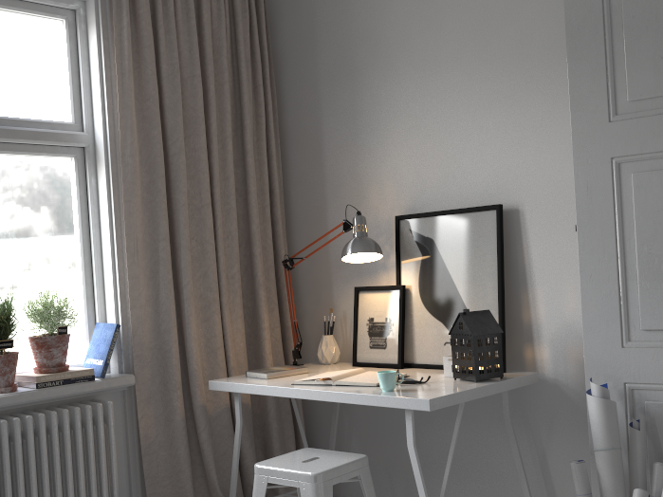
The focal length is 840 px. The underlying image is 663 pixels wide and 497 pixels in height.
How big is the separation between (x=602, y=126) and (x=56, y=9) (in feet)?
7.02

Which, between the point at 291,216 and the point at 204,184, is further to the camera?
the point at 291,216

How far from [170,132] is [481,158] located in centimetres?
126

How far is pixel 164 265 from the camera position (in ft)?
11.1

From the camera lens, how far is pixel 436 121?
3360mm

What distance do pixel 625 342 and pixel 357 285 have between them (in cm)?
127

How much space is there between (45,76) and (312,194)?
49.3 inches

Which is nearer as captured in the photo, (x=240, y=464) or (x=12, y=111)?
(x=12, y=111)

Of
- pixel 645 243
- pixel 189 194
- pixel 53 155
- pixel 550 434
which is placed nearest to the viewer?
pixel 645 243

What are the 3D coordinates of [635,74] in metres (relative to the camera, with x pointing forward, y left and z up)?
(2.68, -0.94, 0.54)

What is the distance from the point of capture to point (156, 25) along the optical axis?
347 centimetres

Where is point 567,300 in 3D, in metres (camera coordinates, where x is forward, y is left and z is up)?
(2.99, -0.83, -0.18)

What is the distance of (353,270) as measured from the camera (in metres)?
3.68

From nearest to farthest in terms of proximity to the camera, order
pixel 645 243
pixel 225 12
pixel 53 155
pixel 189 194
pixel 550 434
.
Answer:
pixel 645 243 → pixel 550 434 → pixel 53 155 → pixel 189 194 → pixel 225 12

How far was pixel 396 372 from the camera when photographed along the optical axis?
2.97 meters

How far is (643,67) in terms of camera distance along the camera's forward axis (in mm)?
2671

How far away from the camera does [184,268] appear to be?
342 cm

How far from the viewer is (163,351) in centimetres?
338

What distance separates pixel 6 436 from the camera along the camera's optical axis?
2.86m

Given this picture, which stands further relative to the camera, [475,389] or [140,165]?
[140,165]

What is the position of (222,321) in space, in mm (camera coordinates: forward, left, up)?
(3579, 468, -311)

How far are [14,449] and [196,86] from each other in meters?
1.64

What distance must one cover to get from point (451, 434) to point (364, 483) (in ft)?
1.90
